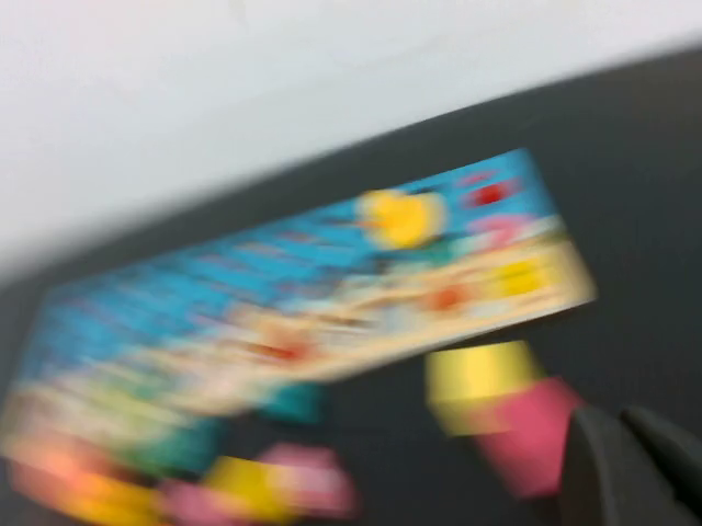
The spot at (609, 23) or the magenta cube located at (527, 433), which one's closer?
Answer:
the magenta cube located at (527, 433)
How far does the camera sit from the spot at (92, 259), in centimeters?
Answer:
62.1 centimeters
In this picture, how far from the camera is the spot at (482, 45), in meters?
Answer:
0.512 meters
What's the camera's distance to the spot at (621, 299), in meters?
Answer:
0.355 meters
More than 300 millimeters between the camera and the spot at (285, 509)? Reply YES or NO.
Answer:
YES
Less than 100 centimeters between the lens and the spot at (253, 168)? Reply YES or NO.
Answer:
YES
